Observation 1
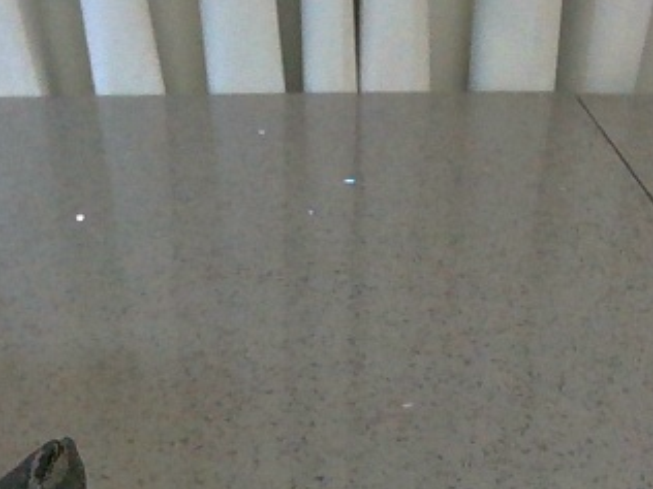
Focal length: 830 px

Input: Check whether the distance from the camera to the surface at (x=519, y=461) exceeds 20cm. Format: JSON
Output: {"estimate": true}
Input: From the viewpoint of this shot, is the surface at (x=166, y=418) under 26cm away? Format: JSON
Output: {"estimate": false}
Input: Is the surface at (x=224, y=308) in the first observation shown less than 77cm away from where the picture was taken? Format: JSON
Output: {"estimate": true}
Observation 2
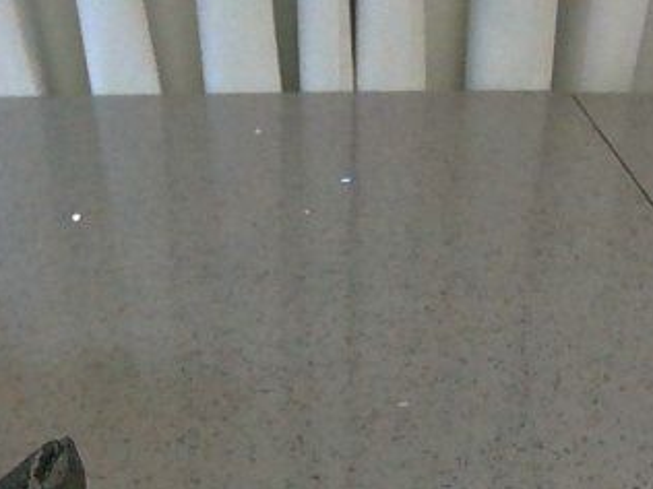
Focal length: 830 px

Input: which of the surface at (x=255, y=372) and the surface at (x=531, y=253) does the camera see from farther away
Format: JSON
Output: {"estimate": "surface at (x=531, y=253)"}
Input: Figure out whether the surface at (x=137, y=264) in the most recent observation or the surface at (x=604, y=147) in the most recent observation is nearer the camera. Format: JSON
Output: {"estimate": "surface at (x=137, y=264) in the most recent observation"}
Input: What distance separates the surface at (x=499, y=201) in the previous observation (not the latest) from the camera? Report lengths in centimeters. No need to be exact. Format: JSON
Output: {"estimate_cm": 52}
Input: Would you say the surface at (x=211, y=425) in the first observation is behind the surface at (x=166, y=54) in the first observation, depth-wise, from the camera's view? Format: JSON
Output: {"estimate": false}
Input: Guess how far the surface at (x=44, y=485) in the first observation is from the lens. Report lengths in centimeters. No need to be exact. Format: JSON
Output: {"estimate_cm": 9}
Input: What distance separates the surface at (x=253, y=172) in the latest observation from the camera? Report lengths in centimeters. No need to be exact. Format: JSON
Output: {"estimate_cm": 57}
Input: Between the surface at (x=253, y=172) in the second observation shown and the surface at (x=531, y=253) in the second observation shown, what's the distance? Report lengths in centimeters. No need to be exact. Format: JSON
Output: {"estimate_cm": 20}
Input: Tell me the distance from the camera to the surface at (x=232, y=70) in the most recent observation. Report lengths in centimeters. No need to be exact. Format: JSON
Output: {"estimate_cm": 71}
